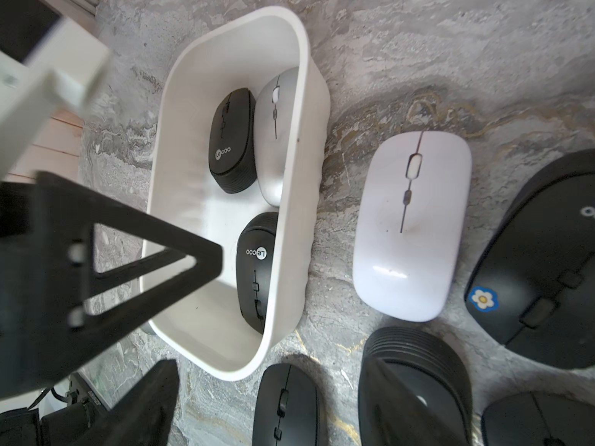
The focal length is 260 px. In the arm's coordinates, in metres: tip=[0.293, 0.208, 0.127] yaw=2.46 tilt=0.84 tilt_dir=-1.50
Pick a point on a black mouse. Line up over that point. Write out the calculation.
Black mouse: at (560, 292)
Where the gripper would land: (368, 316)
Gap right in the picture ≈ 0.092 m
Gap up in the picture ≈ 0.027 m
Picture right, in the arm's axes = (cos(yaw), sin(yaw)) = (cos(2.46), sin(2.46)) = (-0.777, 0.630)
Picture up, in the arm's axes = (-sin(yaw), cos(yaw)) = (-0.630, -0.777)
Move = gap right × picture right + gap up × picture up = 0.092 × (-0.777, 0.630) + 0.027 × (-0.630, -0.777) = (-0.088, 0.037) m
New position = tip + move = (0.293, 0.208) + (-0.088, 0.037) = (0.205, 0.245) m
Distance to move = √((-0.088)² + 0.037²) = 0.095 m
Lined up already (within 0.02 m)? 0.095 ≥ 0.02, so no
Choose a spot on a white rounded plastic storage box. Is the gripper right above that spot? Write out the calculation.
White rounded plastic storage box: at (259, 45)
Where the gripper would land: (368, 316)
Gap right in the picture ≈ -0.058 m
Gap up in the picture ≈ 0.190 m
Picture right, in the arm's axes = (cos(yaw), sin(yaw)) = (cos(2.46), sin(2.46)) = (-0.777, 0.630)
Picture up, in the arm's axes = (-sin(yaw), cos(yaw)) = (-0.630, -0.777)
Move = gap right × picture right + gap up × picture up = -0.058 × (-0.777, 0.630) + 0.190 × (-0.630, -0.777) = (-0.075, -0.184) m
New position = tip + move = (0.293, 0.208) + (-0.075, -0.184) = (0.218, 0.024) m
Distance to move = √((-0.075)² + (-0.184)²) = 0.199 m
Lined up (within 0.02 m)? 0.199 ≥ 0.02, so no
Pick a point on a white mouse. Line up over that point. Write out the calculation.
White mouse: at (420, 172)
Where the gripper would land: (368, 316)
Gap right in the picture ≈ 0.040 m
Gap up in the picture ≈ 0.087 m
Picture right, in the arm's axes = (cos(yaw), sin(yaw)) = (cos(2.46), sin(2.46)) = (-0.777, 0.630)
Picture up, in the arm's axes = (-sin(yaw), cos(yaw)) = (-0.630, -0.777)
Move = gap right × picture right + gap up × picture up = 0.040 × (-0.777, 0.630) + 0.087 × (-0.630, -0.777) = (-0.086, -0.042) m
New position = tip + move = (0.293, 0.208) + (-0.086, -0.042) = (0.207, 0.166) m
Distance to move = √((-0.086)² + (-0.042)²) = 0.096 m
Lined up already (within 0.02 m)? 0.096 ≥ 0.02, so no
